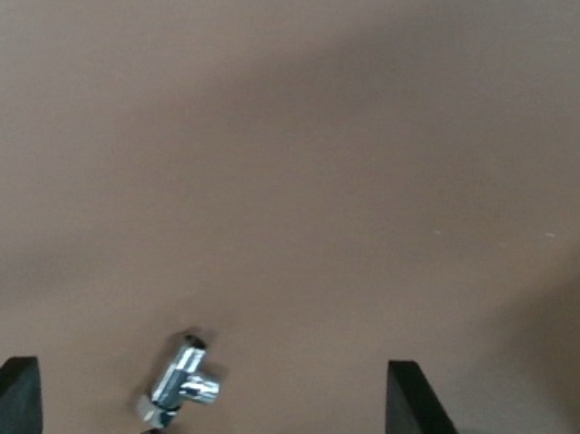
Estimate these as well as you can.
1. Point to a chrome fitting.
x=182, y=374
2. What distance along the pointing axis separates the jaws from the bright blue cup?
This image doesn't seem to have a bright blue cup in it.
